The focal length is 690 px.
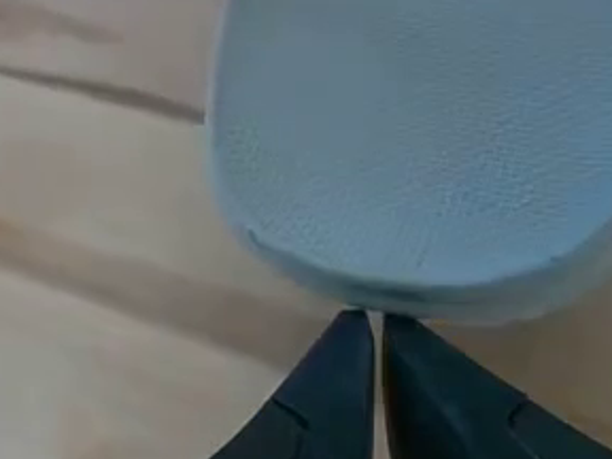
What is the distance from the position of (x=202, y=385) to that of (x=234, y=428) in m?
0.010

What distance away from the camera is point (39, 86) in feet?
0.517

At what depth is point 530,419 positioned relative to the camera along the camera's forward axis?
0.226 feet

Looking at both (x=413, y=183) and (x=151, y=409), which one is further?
(x=151, y=409)

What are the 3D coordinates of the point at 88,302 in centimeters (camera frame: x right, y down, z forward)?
(-4.6, 1.5, 14.7)

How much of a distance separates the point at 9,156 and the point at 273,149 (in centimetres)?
7.8

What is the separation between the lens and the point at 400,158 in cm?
10.5

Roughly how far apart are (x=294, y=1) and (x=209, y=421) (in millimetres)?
80

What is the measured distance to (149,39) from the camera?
149mm

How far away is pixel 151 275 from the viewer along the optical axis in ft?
0.467

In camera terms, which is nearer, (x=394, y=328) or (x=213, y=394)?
(x=394, y=328)

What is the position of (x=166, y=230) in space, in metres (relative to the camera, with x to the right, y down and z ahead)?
(-0.028, 0.000, 0.142)

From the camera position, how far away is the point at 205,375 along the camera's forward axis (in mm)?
136

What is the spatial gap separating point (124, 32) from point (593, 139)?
10.1cm

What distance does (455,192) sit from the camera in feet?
0.332

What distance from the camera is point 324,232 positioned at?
105 mm

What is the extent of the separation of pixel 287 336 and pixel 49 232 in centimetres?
5.9

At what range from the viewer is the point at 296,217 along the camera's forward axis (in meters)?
0.107

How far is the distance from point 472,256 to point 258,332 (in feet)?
0.168

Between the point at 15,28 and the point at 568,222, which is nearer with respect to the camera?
the point at 568,222

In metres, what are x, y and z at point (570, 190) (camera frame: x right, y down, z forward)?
(0.038, -0.006, 0.097)
